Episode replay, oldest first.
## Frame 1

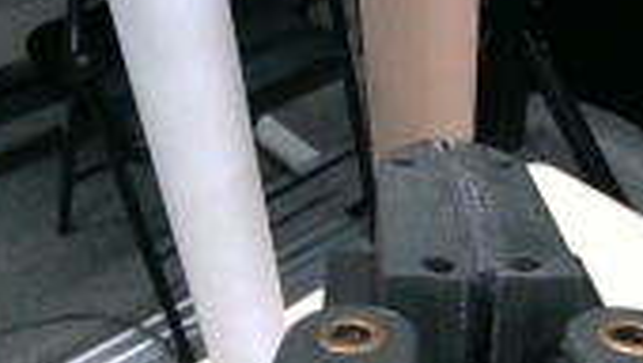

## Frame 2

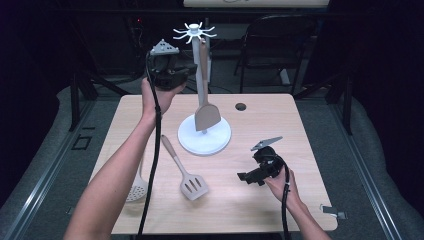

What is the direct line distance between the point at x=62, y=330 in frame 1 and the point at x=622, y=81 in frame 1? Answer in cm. 115 centimetres
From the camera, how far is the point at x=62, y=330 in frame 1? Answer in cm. 146 centimetres
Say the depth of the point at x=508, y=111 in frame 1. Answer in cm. 166 centimetres
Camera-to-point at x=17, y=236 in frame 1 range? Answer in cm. 168 centimetres
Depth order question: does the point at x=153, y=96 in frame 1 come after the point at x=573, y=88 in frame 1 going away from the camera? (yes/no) No
